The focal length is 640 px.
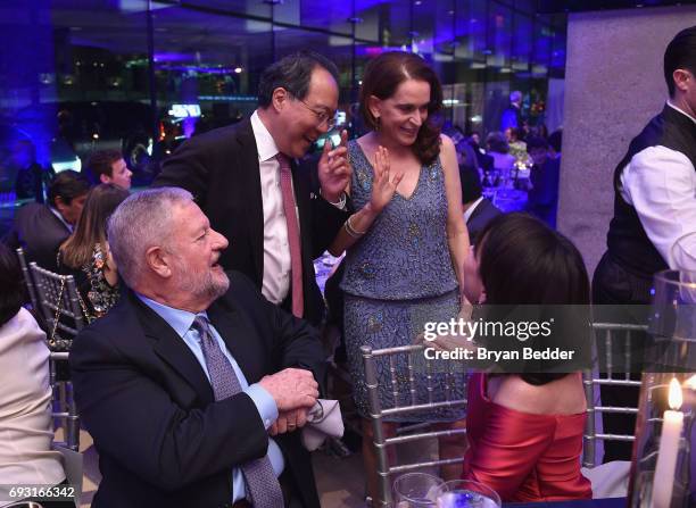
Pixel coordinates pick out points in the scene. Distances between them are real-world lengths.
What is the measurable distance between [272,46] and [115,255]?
24.0ft

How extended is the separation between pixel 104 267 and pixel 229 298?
145 cm

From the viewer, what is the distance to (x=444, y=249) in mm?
2277

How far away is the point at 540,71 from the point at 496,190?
346 inches

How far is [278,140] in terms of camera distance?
84.8 inches

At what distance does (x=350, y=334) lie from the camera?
2273 millimetres

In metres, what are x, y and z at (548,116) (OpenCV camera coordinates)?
(4.63, -3.17, 14.75)

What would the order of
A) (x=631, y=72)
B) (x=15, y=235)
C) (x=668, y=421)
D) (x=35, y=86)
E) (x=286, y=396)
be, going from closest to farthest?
(x=668, y=421) < (x=286, y=396) < (x=631, y=72) < (x=15, y=235) < (x=35, y=86)

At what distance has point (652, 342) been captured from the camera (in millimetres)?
857

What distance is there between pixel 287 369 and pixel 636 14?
9.51 feet

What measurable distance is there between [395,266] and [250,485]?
944 mm

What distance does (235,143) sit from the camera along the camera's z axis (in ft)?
6.97

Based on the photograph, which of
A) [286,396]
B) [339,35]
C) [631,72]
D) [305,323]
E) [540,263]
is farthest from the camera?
[339,35]

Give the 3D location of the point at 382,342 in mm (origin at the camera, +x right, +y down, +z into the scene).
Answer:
(120, 308, 2223)

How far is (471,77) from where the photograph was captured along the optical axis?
536 inches

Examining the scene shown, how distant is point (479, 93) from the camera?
14.0 meters

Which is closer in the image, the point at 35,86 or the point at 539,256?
the point at 539,256

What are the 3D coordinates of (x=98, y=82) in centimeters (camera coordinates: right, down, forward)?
(-237, -163, 609)

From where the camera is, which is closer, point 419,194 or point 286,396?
point 286,396

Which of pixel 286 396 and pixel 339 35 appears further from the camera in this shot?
pixel 339 35

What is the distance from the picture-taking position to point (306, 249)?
221cm

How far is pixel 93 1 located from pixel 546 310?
5979 mm

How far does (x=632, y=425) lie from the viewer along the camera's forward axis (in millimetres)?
2182
